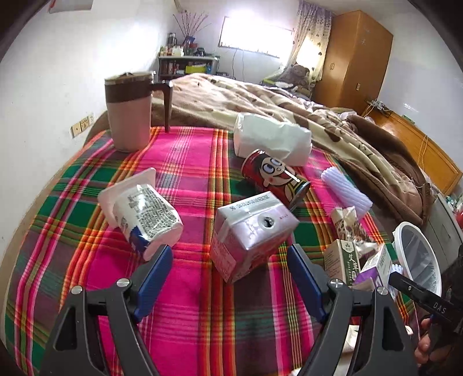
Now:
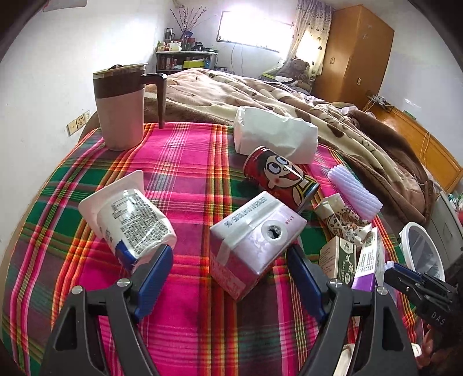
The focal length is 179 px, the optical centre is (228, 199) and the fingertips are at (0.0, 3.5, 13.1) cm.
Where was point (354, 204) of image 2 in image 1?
[345, 203]
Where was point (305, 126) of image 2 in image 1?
[300, 132]
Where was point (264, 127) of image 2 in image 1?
[262, 132]
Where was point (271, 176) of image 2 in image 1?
[266, 176]
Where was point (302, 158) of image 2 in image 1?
[297, 160]
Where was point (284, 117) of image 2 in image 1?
[281, 123]
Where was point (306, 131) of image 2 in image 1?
[300, 136]
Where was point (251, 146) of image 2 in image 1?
[249, 149]
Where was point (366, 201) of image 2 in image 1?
[357, 200]
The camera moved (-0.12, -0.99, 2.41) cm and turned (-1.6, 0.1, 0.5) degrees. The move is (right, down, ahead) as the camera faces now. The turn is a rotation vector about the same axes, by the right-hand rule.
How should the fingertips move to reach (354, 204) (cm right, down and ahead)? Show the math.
Same point in image 1: (345, 203)
Lens distortion: too large to triangulate
Depth ~ 22.2 cm
Right of the camera ~ 19.1 cm
Down from the camera ~ 0.8 cm
Offset = (right, down, depth) - fingertips = (19.1, 0.8, 22.2) - (0.0, 3.5, 13.1) = (19.1, -2.7, 9.1) cm
Would the fingertips close on that exact spot? no
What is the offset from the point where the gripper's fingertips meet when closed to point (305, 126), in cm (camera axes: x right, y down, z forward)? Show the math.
Same point in image 1: (300, 132)
Lens distortion: too large to triangulate
Depth ~ 24.9 cm
Right of the camera ~ 12.2 cm
Down from the camera ~ -11.6 cm
Offset = (right, down, depth) - fingertips = (12.2, -11.6, 24.9) - (0.0, 3.5, 13.1) = (12.2, -15.1, 11.8) cm
Would the fingertips close on that exact spot? no
